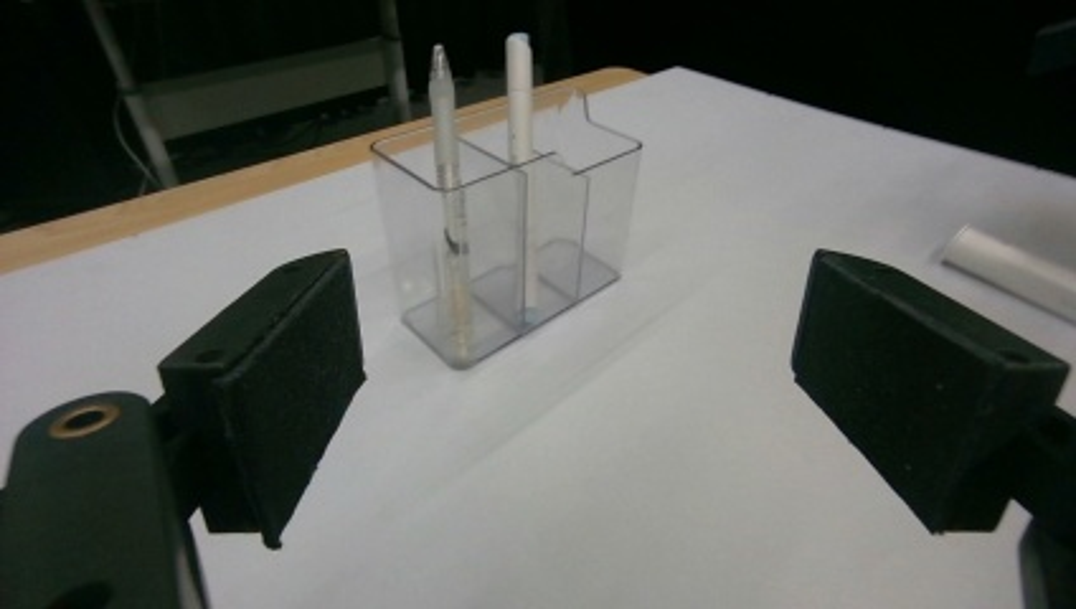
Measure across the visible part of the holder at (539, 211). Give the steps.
Actual span: about 13.3 cm
Edge pixels: (391, 261), (633, 194)
Span in the image = sqrt((633 - 391)^2 + (261 - 194)^2) = 251 px
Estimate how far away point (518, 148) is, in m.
0.293
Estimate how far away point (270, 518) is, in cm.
7.2
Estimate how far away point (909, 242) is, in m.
0.382
